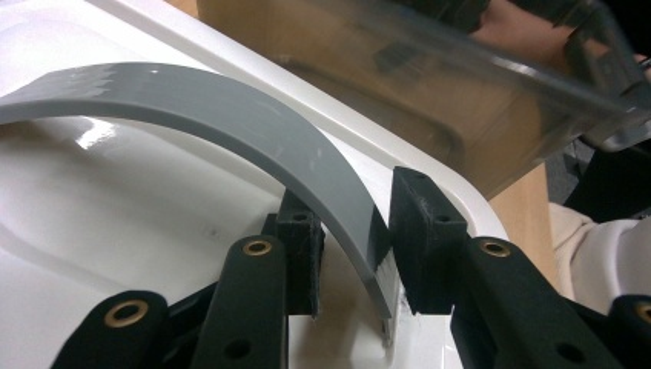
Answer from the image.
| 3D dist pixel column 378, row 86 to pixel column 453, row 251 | 14.7 cm |
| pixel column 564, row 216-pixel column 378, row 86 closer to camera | pixel column 378, row 86 |
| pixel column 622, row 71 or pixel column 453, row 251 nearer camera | pixel column 453, row 251 |
